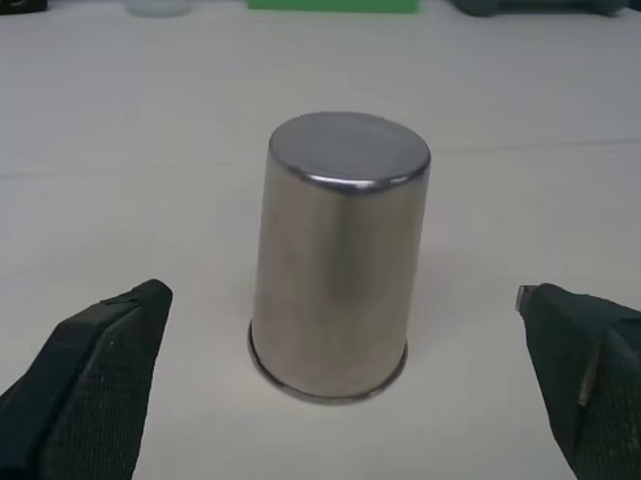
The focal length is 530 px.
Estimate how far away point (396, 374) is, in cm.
20.1
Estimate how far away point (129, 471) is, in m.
0.08
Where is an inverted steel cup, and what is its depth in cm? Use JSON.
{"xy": [338, 262], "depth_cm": 16.7}
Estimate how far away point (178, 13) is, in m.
0.61
